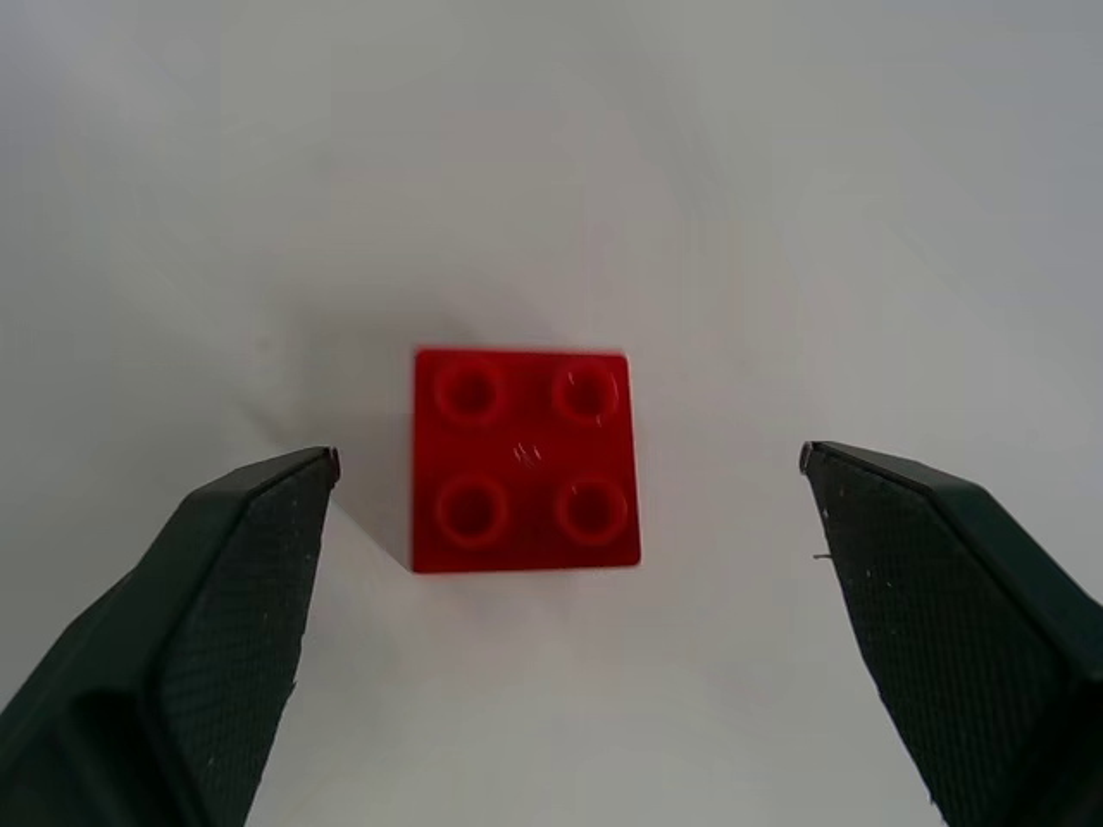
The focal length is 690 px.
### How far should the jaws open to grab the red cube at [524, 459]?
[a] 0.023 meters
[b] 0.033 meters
b

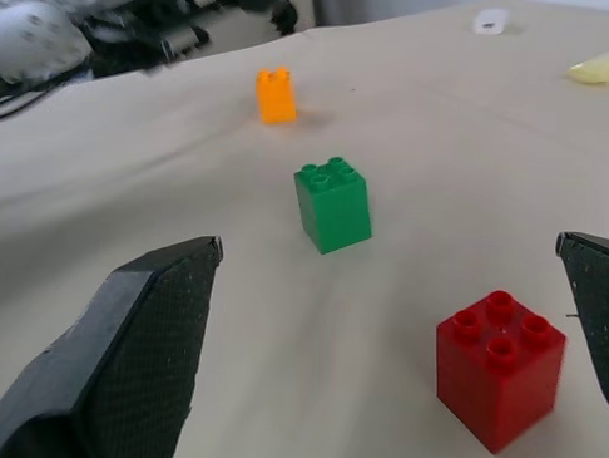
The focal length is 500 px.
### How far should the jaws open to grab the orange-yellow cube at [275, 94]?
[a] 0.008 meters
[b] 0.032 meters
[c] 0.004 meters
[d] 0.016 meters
b

